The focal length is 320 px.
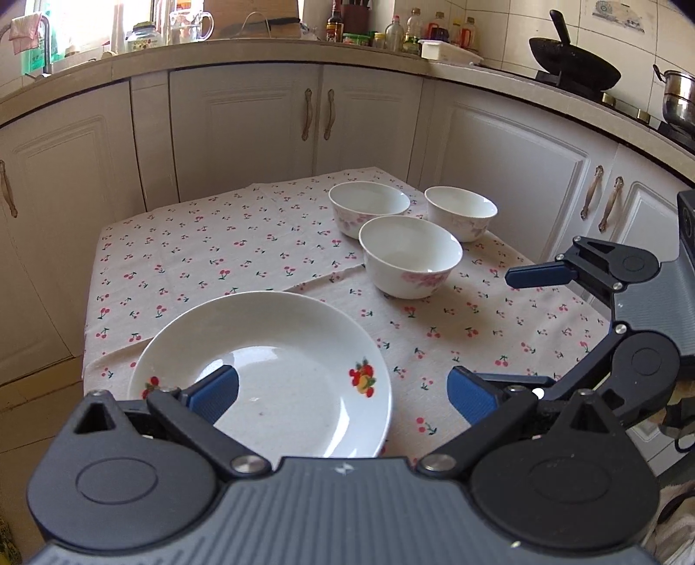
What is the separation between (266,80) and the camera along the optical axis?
63.3cm

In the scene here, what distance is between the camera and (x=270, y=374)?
25.0cm

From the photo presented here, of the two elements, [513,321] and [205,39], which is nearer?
[513,321]

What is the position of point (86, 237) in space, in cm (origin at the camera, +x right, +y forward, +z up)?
(-61.4, 58.3, 12.9)

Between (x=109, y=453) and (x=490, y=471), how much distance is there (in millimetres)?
80

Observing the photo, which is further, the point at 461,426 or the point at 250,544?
the point at 461,426

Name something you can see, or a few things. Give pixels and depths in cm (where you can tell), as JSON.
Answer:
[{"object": "top plate", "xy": [278, 378], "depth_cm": 24.8}, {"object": "wok", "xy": [573, 65], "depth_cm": 54.7}, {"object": "cherry-print cloth", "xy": [216, 260], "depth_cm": 37.3}, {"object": "steel pot", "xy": [677, 100]}]

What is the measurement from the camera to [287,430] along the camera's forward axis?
21.5 centimetres

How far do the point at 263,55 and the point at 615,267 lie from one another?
72.7 centimetres

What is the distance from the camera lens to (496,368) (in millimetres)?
274

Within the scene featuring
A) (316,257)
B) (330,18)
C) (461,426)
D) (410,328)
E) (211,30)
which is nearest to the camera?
(461,426)

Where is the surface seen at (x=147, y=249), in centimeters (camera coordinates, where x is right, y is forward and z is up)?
(-26.6, 37.7, 5.8)

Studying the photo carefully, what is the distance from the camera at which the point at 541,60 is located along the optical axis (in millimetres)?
651

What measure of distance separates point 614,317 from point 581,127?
0.689 metres

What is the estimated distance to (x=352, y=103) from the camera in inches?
31.22

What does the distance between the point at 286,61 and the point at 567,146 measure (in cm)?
70.8

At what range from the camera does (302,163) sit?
0.833 metres

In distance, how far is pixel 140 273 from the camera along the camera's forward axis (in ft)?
1.121
